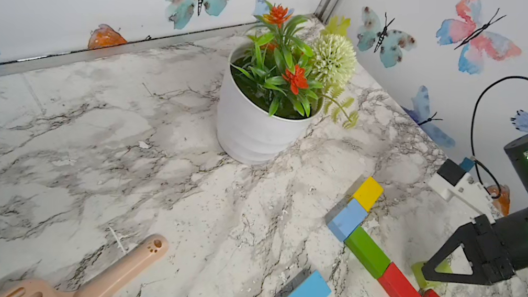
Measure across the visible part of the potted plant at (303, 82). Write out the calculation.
Real size ≈ 15.6 cm
Opposite edges: (222, 82), (348, 82)
Size in pixels = 348 - 222 = 126 px
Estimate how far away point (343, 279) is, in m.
0.44
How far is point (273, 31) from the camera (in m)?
0.38
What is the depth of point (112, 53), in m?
0.51
